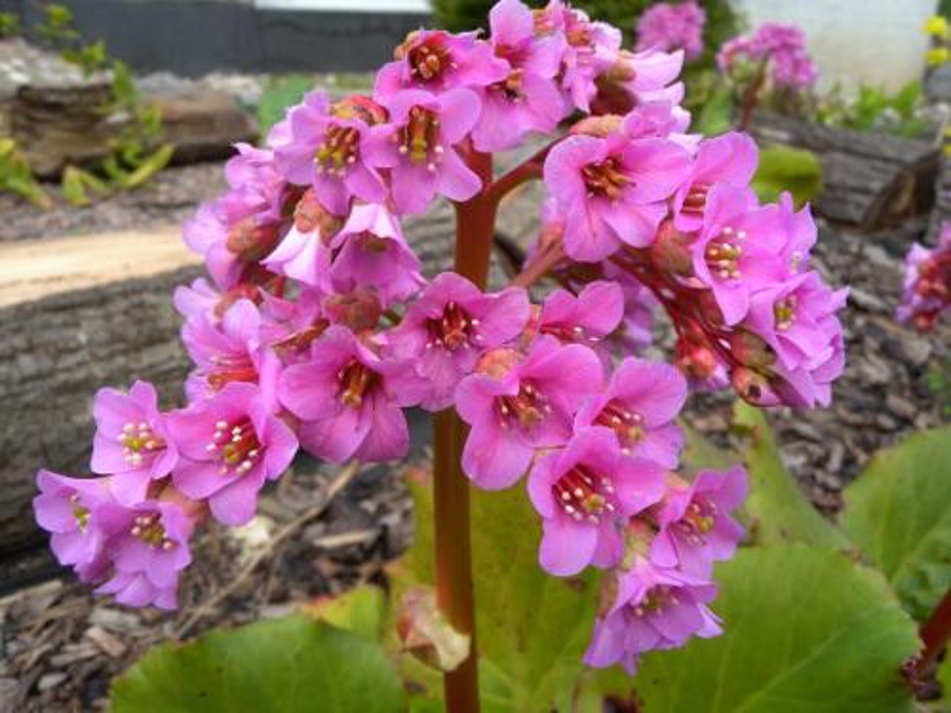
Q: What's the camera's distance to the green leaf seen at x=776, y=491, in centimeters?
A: 46.8
